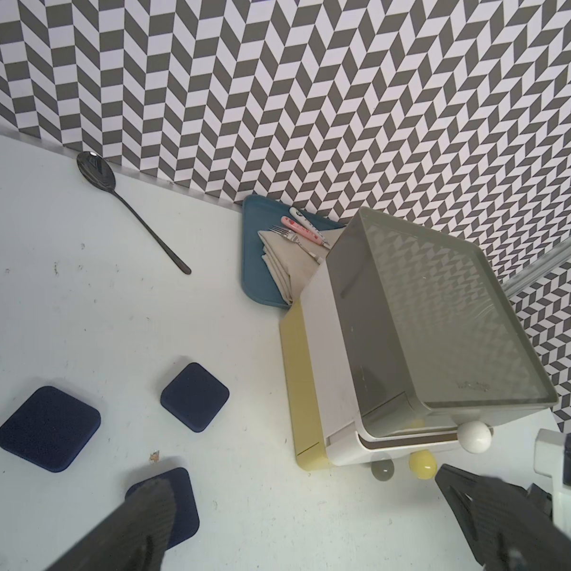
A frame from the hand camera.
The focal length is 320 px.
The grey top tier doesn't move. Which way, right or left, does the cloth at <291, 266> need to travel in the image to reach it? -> right
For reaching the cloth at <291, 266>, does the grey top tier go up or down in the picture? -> up
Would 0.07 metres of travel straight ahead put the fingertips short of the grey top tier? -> yes
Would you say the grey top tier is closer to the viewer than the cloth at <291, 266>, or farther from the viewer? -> closer
